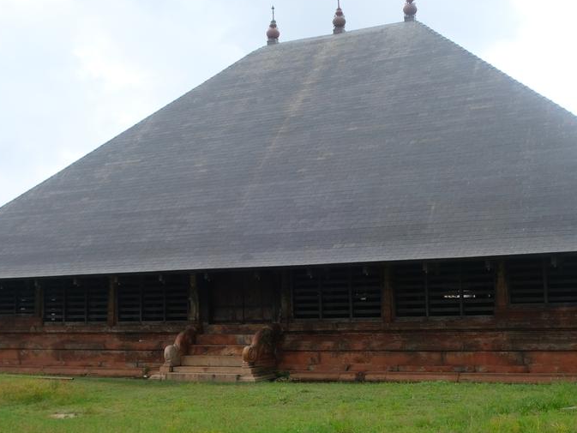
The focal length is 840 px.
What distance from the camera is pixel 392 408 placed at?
31.4 feet

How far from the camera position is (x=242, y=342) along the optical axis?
48.2 feet

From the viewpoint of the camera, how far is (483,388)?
11.5m

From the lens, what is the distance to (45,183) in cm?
1950

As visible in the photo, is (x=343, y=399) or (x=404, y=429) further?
(x=343, y=399)

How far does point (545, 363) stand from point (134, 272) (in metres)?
6.95

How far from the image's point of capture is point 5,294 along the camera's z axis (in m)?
17.3

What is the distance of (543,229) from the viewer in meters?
12.6

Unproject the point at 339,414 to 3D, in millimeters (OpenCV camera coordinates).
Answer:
(541, 2122, 8995)

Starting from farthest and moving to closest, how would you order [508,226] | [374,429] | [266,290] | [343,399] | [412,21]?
1. [412,21]
2. [266,290]
3. [508,226]
4. [343,399]
5. [374,429]

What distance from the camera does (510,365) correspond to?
13.1m

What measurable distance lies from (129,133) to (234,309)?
21.6ft

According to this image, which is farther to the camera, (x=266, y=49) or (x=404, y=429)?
(x=266, y=49)

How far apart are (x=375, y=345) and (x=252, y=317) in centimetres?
253

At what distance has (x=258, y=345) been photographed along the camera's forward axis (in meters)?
14.1

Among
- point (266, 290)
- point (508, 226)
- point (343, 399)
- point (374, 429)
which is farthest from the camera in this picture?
point (266, 290)

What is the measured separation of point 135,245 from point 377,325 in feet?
15.6

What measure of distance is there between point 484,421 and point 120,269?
8365 millimetres

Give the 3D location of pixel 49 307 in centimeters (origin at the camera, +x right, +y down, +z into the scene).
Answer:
(-482, 183, 1683)

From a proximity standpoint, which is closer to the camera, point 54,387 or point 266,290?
point 54,387

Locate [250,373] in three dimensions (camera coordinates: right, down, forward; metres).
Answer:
(-0.62, 2.56, 13.66)

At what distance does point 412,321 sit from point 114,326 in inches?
230

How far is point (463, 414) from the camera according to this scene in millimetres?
8651
